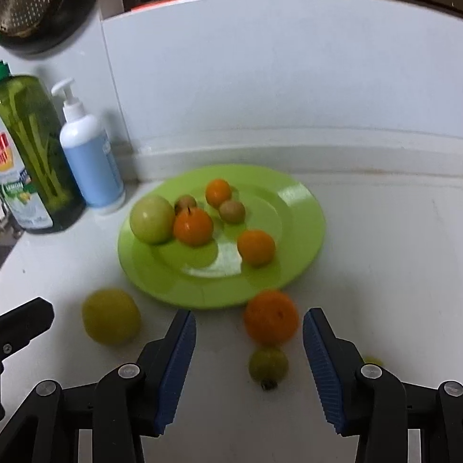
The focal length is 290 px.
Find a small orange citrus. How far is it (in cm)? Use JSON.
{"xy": [269, 316], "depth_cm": 20.0}
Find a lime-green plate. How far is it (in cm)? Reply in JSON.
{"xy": [204, 277], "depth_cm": 26.7}
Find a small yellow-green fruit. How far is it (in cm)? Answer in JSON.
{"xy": [112, 320], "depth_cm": 20.1}
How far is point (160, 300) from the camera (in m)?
0.238
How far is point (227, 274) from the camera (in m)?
0.269
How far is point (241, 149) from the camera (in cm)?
37.8
